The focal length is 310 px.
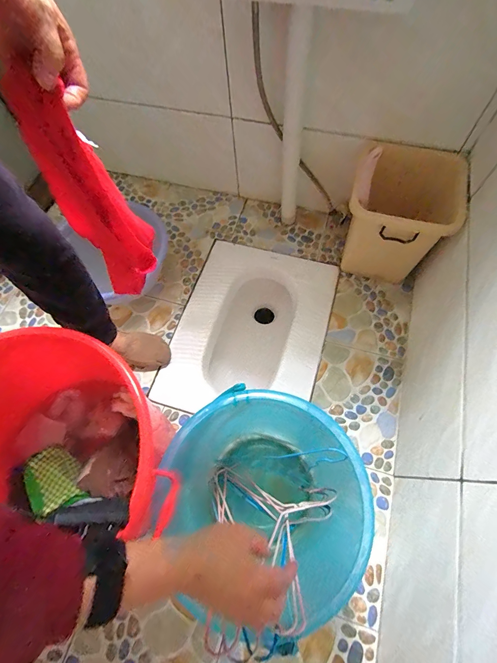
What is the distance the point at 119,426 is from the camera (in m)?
0.654

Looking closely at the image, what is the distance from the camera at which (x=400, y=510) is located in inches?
28.54

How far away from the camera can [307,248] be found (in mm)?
1031

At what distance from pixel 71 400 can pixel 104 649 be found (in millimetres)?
511

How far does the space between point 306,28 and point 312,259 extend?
54.7 cm

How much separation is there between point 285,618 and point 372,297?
780mm

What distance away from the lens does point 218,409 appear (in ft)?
1.790

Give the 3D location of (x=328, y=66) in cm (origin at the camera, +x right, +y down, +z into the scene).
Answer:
(17.9, -59.4, 70.4)

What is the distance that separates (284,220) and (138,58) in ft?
1.963

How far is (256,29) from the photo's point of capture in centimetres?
64.1

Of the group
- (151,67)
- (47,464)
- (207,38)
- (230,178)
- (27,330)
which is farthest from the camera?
(230,178)

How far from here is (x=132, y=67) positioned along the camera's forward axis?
0.878 m

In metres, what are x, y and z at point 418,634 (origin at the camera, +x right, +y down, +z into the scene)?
(0.328, 0.583, 0.605)

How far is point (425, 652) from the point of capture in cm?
58.4

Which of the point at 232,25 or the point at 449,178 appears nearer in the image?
the point at 232,25

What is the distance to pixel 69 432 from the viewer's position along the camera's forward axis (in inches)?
25.51

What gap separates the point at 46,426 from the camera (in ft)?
2.127

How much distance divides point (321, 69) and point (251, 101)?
184 millimetres

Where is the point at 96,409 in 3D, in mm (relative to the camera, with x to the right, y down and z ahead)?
(-321, 166, 665)

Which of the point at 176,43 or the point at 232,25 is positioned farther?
the point at 176,43

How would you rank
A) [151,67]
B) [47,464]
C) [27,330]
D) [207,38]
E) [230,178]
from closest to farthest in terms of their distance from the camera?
[27,330]
[47,464]
[207,38]
[151,67]
[230,178]

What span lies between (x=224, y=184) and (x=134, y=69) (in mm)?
385

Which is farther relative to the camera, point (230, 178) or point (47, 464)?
point (230, 178)
